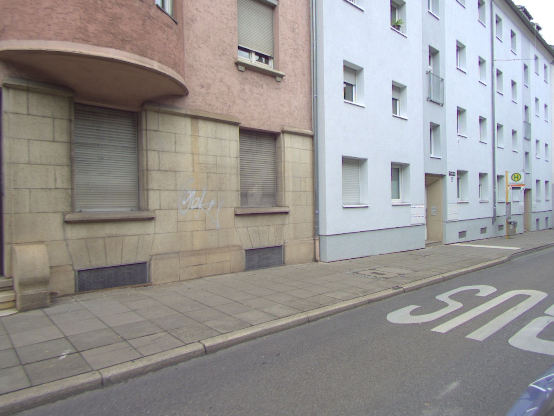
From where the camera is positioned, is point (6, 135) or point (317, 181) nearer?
point (6, 135)

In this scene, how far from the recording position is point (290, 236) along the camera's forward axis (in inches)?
378

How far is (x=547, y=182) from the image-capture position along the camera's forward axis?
1108 inches

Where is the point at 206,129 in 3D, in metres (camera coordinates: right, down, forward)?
(-1.53, -1.62, 7.76)

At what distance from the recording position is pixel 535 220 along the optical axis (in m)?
25.6

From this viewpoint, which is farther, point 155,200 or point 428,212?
point 428,212

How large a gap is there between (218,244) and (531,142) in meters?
25.2

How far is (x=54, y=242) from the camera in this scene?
5644mm

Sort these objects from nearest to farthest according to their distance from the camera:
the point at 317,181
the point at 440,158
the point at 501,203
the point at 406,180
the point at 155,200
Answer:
the point at 155,200 → the point at 317,181 → the point at 406,180 → the point at 440,158 → the point at 501,203

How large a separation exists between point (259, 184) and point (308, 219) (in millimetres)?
1828

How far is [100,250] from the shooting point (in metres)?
6.14

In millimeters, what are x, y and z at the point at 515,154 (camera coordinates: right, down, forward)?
(13920, -3017, 22436)

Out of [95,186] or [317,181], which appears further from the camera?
[317,181]

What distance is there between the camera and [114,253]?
6.33m

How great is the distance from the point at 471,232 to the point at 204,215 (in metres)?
14.3

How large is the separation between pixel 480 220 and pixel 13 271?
62.1 feet

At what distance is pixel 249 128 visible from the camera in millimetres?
8966

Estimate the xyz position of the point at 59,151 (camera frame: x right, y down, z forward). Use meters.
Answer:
(-3.56, -0.88, 5.70)

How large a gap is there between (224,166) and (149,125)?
1.89 m

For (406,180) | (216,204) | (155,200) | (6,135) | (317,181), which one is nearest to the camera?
(6,135)

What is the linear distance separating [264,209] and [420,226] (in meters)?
7.58

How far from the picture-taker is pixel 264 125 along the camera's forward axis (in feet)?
29.5

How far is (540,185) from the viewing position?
27.5 metres
